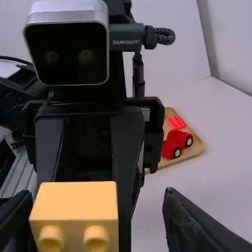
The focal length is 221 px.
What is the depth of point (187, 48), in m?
0.789
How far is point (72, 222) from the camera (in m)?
0.076
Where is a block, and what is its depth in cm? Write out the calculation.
Position in the image: (74, 213)
Edges: (29, 216), (117, 216)
Size in the image = 117 - 29 = 88 px
Actual size ≈ 3.1 cm
Distance = focal length * actual size / size in the image = 221 * 3.1 / 88 = 7.8 cm
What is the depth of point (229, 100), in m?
0.654
